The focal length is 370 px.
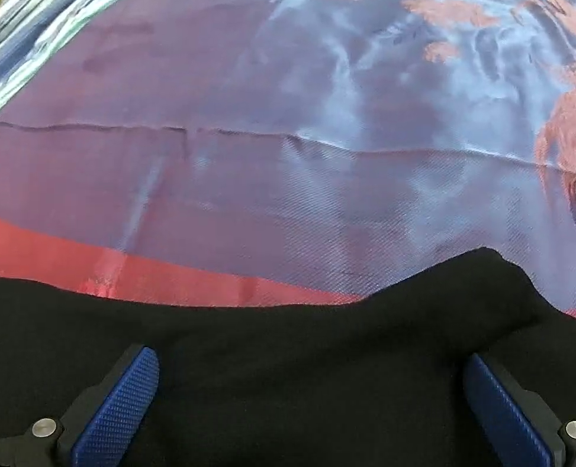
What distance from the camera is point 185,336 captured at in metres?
0.11

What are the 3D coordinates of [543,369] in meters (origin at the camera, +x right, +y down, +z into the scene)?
(0.083, 0.044, 0.092)

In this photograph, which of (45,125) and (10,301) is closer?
(10,301)

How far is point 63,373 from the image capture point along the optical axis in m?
0.10

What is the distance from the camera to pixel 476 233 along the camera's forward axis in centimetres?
12.3

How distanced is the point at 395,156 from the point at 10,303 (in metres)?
0.18

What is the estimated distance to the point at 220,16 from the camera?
0.24 metres

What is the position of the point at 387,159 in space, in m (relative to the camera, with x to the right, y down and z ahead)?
(0.042, -0.031, 0.149)

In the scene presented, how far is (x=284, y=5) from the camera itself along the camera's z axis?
0.805 ft

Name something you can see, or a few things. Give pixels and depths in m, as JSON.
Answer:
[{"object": "black cloth", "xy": [479, 287], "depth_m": 0.107}]

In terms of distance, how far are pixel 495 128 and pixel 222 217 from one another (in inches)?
5.33

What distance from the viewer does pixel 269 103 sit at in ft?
0.58

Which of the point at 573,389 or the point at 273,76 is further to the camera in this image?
the point at 273,76

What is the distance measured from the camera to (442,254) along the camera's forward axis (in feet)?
0.40

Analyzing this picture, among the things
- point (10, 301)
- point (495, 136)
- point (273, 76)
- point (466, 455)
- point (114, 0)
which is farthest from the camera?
point (114, 0)

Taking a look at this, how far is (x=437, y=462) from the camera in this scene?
3.28 inches

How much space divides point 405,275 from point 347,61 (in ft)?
0.45

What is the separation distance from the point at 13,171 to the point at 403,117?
0.733ft
